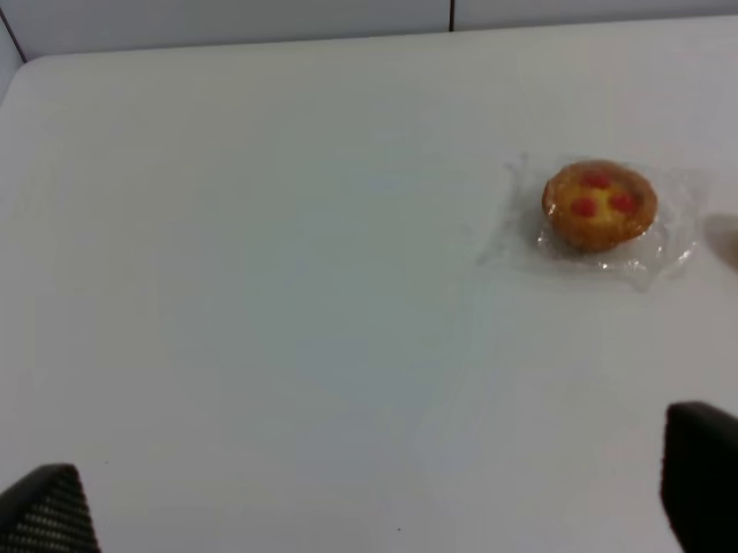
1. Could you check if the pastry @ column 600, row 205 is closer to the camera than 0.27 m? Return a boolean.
false
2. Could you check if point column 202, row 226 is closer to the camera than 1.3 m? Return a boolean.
true
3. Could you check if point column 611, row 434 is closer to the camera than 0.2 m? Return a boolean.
false
